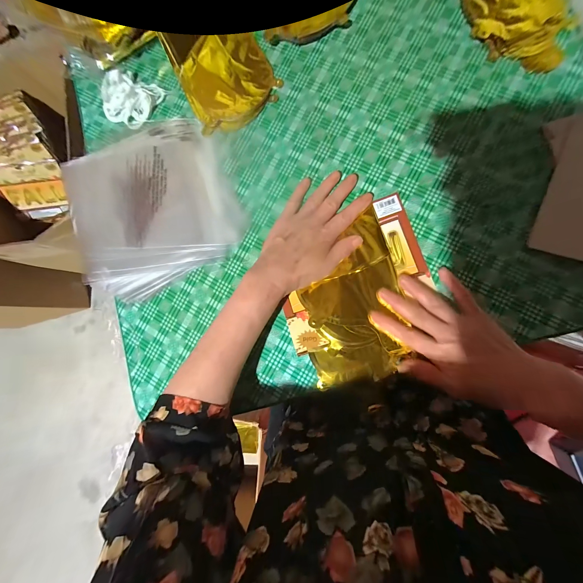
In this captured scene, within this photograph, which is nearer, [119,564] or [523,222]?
[119,564]

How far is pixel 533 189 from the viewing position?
12.30 inches

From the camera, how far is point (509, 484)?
0.645 ft

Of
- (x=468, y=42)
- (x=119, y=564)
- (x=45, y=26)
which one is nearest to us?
(x=119, y=564)

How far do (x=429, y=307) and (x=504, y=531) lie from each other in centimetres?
19.8

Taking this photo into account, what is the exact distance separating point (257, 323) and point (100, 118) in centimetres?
43.4

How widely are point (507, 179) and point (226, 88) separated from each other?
1.351ft

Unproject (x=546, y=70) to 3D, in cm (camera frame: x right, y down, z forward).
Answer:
(32.3, -28.0, 32.4)

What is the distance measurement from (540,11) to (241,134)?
0.42m

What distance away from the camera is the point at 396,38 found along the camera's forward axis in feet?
1.18

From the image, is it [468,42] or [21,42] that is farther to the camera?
[21,42]

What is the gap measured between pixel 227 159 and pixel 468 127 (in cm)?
32.9

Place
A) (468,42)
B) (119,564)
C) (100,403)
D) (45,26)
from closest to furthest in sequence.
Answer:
(119,564) → (468,42) → (45,26) → (100,403)

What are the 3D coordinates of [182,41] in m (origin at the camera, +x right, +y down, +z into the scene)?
(-0.167, -0.382, 0.391)

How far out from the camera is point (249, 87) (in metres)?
0.38

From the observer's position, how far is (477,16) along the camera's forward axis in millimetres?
343

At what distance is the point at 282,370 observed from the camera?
34.1 cm

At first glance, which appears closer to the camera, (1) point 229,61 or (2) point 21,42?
(1) point 229,61

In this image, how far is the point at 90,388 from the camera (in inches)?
46.56

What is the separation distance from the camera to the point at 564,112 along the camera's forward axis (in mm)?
318

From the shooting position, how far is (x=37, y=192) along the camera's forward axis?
0.79 m

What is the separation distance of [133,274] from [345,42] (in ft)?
1.49

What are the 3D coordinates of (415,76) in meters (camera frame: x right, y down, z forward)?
(0.171, -0.296, 0.353)
